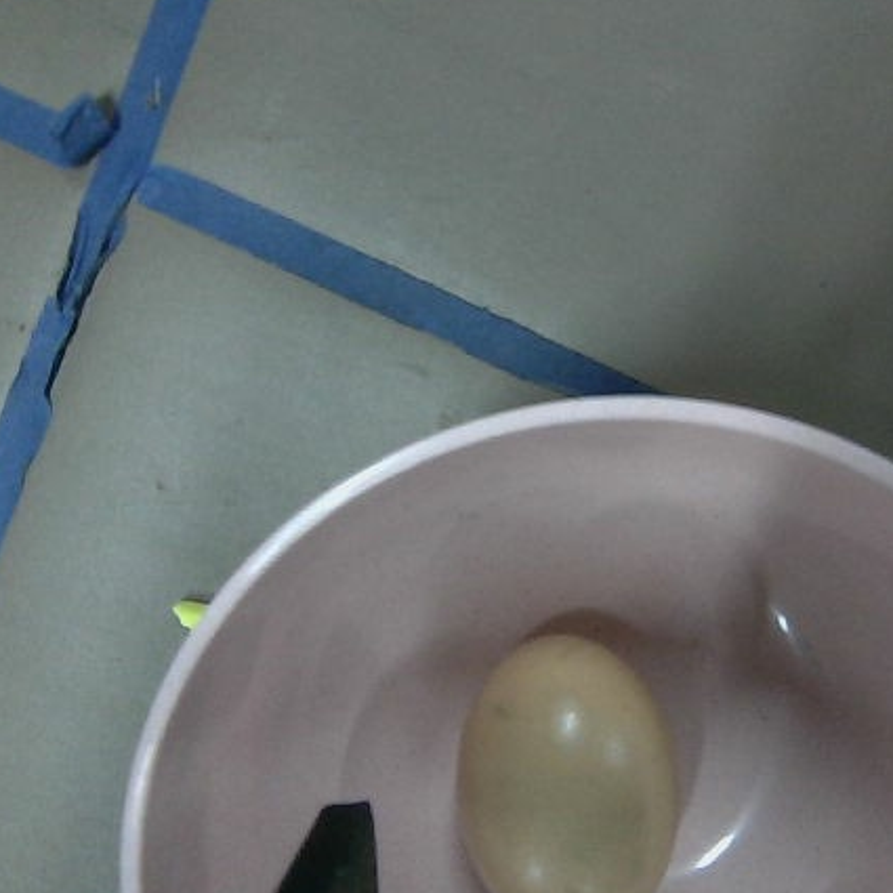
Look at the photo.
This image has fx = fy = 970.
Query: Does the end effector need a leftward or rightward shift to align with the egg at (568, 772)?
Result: I'm going with left.
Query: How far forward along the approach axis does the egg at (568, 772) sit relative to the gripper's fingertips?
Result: Estimated 18 millimeters.
